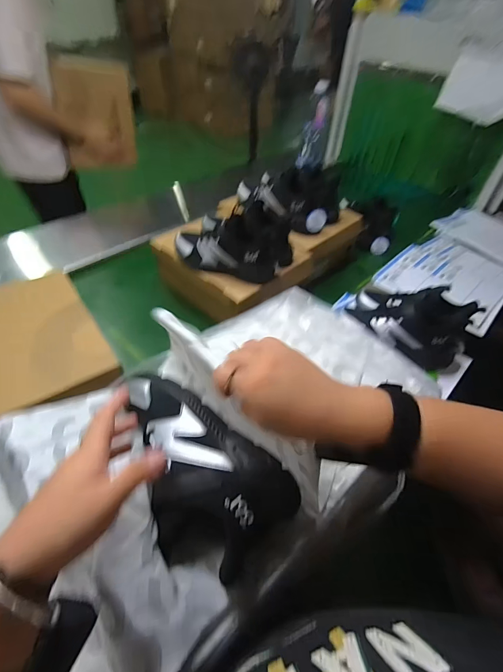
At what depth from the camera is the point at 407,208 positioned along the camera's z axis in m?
1.288

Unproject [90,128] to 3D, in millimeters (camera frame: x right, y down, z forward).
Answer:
(-519, -669, 1094)

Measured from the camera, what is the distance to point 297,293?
0.629 metres

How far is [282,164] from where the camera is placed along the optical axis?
57.40 inches

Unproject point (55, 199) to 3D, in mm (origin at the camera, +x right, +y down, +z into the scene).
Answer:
(-772, -536, 1336)

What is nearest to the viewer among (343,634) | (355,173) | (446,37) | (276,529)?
(343,634)

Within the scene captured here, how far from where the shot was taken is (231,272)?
2.222 feet

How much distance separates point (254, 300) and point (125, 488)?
1.616ft

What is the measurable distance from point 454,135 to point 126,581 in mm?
1343

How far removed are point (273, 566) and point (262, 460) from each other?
111mm

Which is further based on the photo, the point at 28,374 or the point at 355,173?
the point at 355,173

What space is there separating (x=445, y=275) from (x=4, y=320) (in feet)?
3.178

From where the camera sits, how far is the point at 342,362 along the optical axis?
0.552m

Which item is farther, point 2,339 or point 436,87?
point 436,87

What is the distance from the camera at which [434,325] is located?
2.061 ft

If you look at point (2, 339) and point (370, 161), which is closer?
point (2, 339)

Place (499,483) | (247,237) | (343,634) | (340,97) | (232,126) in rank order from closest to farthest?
(343,634) < (499,483) < (247,237) < (340,97) < (232,126)

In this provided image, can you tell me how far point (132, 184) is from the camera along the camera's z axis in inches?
61.37

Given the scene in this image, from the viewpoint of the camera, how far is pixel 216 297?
0.685 meters

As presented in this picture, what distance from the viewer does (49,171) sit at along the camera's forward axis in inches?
43.38

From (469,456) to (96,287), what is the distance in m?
0.810

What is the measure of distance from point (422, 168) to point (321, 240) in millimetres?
668

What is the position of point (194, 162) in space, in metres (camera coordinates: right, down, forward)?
(-0.371, -1.137, 2.223)
